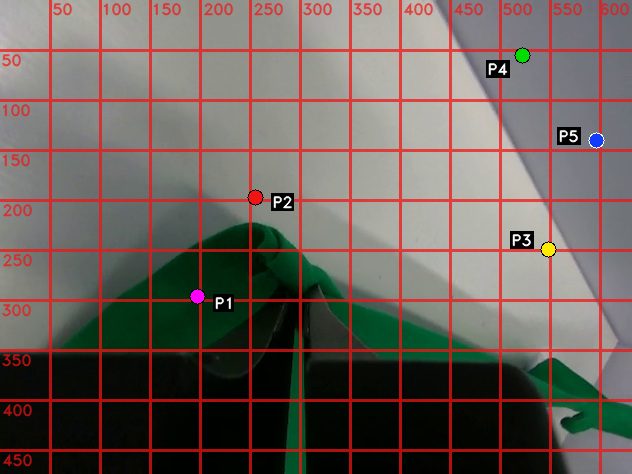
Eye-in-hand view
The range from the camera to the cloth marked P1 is one hundred eighty-three millimetres.
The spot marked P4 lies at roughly two hundred sixty-two millimetres from the camera.
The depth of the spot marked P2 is two hundred twenty millimetres.
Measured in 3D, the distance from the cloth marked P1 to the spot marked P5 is three hundred ten millimetres.
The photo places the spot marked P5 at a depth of two hundred ninety-two millimetres.
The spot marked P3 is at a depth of four hundred fifty millimetres.
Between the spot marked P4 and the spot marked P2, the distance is two hundred eight millimetres.
